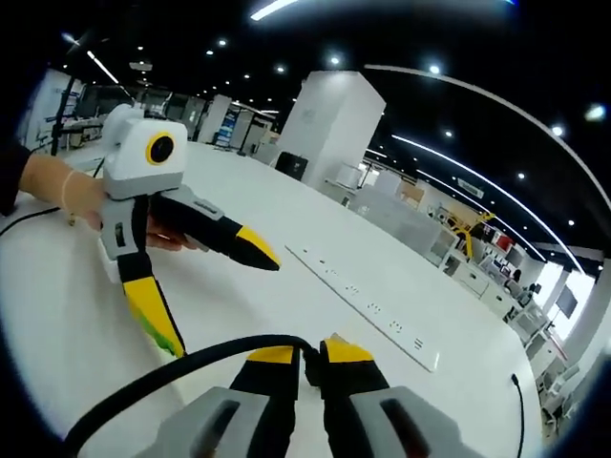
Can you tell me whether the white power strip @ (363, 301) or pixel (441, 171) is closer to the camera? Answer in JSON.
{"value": "white power strip @ (363, 301)"}
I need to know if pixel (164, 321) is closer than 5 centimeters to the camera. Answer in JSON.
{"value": false}
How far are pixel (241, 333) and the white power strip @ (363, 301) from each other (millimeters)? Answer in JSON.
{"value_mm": 184}
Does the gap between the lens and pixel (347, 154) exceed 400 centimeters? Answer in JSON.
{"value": false}
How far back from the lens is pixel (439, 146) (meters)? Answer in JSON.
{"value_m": 3.663}
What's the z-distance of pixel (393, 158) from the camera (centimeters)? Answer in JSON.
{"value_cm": 501.8}
